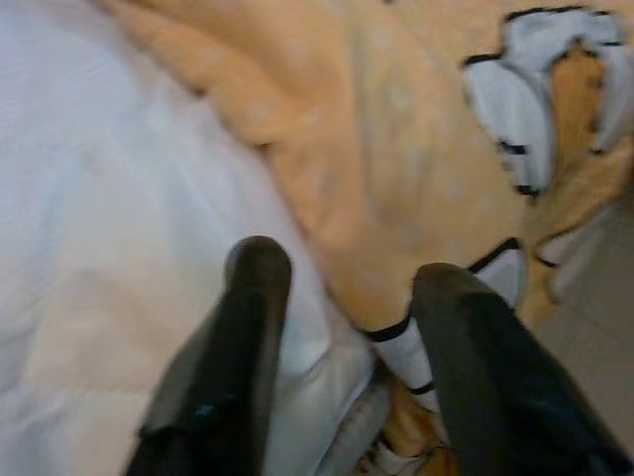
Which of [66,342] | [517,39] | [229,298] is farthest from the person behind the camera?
[517,39]

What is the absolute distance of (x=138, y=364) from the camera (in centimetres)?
12.4

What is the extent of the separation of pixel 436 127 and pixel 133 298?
0.14 metres

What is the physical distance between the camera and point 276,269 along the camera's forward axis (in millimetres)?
100

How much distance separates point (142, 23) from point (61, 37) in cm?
4.0

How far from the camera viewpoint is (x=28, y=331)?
0.386ft

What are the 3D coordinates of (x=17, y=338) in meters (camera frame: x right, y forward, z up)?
(-0.087, 0.116, -0.028)

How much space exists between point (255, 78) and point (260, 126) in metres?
0.02

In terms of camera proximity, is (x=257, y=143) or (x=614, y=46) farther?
(x=614, y=46)

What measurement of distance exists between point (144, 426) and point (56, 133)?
0.14 meters

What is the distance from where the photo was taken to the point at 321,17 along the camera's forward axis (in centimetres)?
16.8

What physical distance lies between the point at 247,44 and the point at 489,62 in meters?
0.20

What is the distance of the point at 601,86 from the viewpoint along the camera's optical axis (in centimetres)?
37.7

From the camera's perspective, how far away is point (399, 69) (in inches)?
6.99

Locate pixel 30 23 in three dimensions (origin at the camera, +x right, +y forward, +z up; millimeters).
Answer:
(-132, 184, 99)

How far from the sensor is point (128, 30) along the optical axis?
18.0 centimetres

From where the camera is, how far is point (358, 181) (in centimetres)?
15.5

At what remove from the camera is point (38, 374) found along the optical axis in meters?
0.11

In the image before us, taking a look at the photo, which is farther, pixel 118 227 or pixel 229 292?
pixel 118 227

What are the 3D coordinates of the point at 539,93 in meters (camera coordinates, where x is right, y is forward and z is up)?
(0.167, 0.303, 0.111)

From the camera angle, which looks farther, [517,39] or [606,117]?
[606,117]

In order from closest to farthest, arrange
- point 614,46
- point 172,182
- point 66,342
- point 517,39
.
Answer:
point 66,342 < point 172,182 < point 517,39 < point 614,46

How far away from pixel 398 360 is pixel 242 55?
0.14 meters
